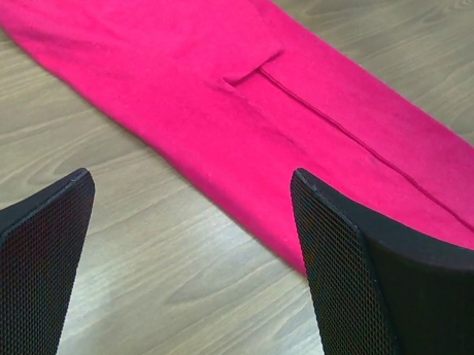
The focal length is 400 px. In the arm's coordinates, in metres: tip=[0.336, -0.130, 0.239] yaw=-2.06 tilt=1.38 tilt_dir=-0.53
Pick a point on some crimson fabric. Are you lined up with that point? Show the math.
Crimson fabric: pixel (187, 56)
Going straight down, the gripper lands at: (152, 273)
Offset right in the picture ~ 0.022 m
Offset up in the picture ~ 0.221 m
Picture right, in the arm's axes = (cos(yaw), sin(yaw)) = (cos(-2.06), sin(-2.06)) = (-0.470, -0.883)
Picture up, in the arm's axes = (-sin(yaw), cos(yaw)) = (0.883, -0.470)
Move = offset right * picture right + offset up * picture up = 0.022 * (-0.470, -0.883) + 0.221 * (0.883, -0.470) = (0.185, -0.123) m
Goal = tip + move = (0.336, -0.130) + (0.185, -0.123) = (0.521, -0.253) m
Length of the move = sqrt(0.185**2 + (-0.123)**2) = 0.222 m
Lined up (within 0.02 m)? 0.222 >= 0.02, so no
